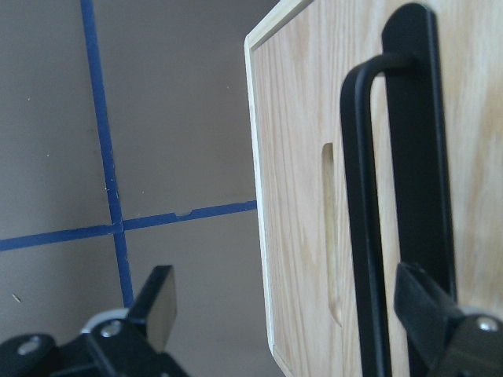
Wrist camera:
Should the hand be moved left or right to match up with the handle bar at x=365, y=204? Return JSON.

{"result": "right"}

